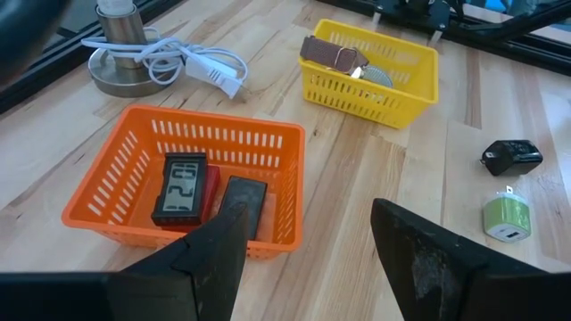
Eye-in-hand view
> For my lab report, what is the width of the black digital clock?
3.2 cm
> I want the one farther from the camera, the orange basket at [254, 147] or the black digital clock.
The orange basket
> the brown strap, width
2.3 cm
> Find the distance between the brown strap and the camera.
30.6 cm
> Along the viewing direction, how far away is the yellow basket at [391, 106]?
31.8 cm
